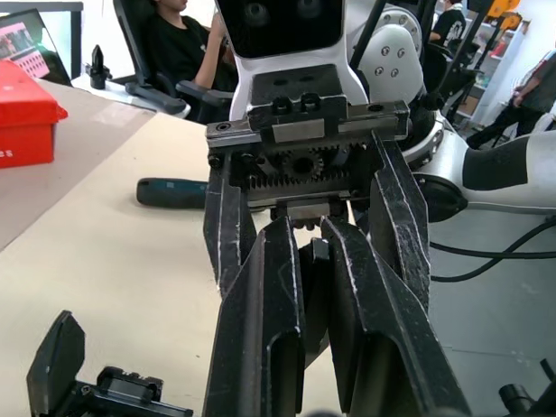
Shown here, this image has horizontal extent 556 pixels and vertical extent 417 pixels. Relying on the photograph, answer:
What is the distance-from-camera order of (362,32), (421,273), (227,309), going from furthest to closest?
1. (362,32)
2. (421,273)
3. (227,309)

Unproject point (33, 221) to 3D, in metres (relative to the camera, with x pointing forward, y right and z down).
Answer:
(0.376, -0.260, 0.014)

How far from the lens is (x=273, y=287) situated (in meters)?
0.065

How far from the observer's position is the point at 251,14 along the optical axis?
0.405 ft

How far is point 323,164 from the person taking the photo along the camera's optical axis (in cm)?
13.9

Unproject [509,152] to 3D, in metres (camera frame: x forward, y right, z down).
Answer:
(0.289, 0.190, -0.046)

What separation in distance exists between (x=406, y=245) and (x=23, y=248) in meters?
0.378

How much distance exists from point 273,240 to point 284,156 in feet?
0.211

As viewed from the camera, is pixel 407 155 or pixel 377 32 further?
pixel 407 155

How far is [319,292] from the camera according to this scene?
3.09 inches

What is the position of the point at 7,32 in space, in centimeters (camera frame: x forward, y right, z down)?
(79.3, -61.0, -39.6)

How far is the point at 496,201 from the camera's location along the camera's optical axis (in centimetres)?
29.2

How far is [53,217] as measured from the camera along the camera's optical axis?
15.33 inches

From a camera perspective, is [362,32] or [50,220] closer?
[362,32]

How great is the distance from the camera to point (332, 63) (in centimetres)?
13.7

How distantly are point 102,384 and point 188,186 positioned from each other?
0.288m

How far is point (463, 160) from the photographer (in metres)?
0.292

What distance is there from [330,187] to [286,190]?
0.018m

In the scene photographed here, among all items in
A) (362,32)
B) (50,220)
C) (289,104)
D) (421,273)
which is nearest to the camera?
(421,273)

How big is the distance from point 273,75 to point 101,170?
0.428 metres

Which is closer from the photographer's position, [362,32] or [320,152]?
[320,152]

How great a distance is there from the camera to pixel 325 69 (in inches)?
5.29

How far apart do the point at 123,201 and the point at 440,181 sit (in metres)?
0.362
